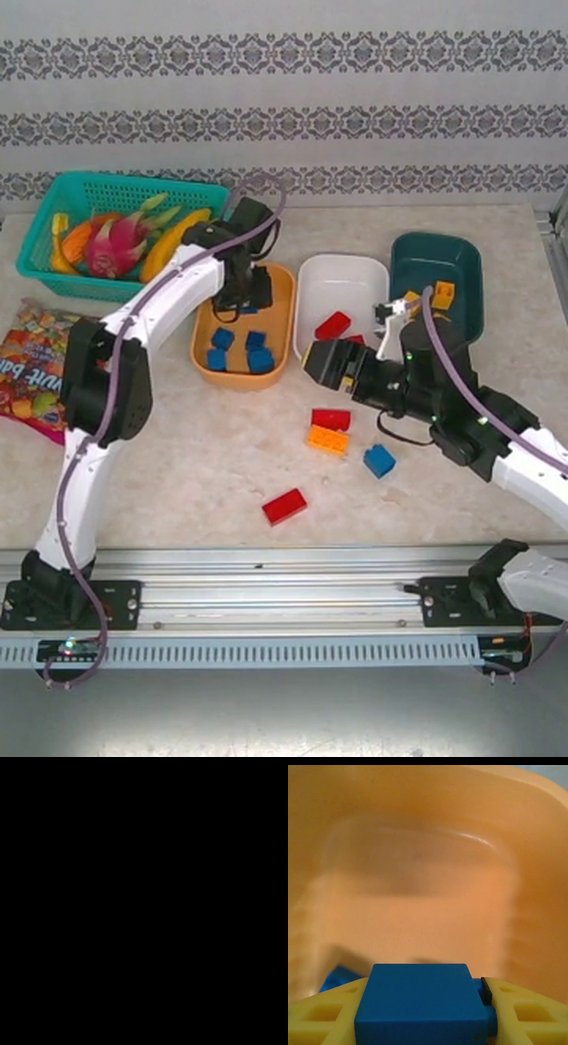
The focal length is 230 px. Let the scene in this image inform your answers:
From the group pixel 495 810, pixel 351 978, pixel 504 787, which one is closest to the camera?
pixel 504 787

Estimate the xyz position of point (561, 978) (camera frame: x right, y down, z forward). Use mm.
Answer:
(70, 38, 118)

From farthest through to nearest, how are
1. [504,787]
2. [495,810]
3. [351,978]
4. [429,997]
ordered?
[351,978], [495,810], [504,787], [429,997]

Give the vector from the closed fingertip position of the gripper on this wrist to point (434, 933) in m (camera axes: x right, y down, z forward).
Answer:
(0.005, -0.014, 0.070)

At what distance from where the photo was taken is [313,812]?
0.393 feet

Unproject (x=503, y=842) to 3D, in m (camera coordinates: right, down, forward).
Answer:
(0.052, -0.043, 0.159)

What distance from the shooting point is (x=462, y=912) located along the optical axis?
0.17 metres

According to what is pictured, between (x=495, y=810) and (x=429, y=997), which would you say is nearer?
(x=429, y=997)

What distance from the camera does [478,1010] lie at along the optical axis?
0.198 feet

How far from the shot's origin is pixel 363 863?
0.506ft

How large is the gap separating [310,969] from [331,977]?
19 mm

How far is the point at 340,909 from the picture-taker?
0.508 ft

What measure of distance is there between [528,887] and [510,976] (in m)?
0.06

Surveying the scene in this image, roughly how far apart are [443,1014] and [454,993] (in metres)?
0.01

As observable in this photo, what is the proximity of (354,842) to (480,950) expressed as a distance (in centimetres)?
11.5

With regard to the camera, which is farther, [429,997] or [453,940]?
[453,940]

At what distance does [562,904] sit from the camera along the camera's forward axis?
125 millimetres

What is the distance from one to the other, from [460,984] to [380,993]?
0.082 ft

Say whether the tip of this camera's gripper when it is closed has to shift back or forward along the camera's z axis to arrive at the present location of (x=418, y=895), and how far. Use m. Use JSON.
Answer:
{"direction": "forward", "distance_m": 0.067}

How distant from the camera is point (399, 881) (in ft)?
0.52

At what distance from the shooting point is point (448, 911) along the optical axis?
164 mm

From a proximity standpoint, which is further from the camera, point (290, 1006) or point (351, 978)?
point (351, 978)

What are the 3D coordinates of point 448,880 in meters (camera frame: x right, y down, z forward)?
(0.015, -0.017, 0.162)

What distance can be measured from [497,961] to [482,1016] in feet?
0.39

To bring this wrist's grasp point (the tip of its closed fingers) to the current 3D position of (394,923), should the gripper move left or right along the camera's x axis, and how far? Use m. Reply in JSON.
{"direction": "left", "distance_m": 0.023}

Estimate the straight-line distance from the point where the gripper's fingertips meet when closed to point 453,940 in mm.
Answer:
75

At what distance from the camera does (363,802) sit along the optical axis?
0.14 m
